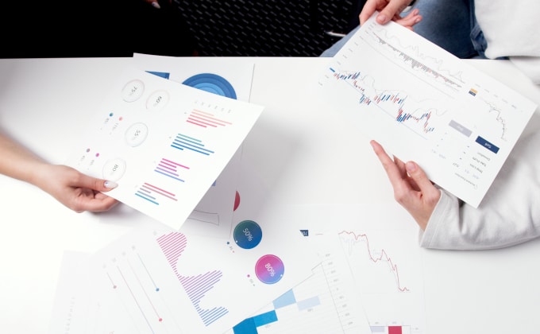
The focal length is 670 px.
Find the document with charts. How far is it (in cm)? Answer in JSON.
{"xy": [426, 106], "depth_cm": 97.0}
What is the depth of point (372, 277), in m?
0.969
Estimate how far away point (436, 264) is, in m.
0.970
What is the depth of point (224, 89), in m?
1.059
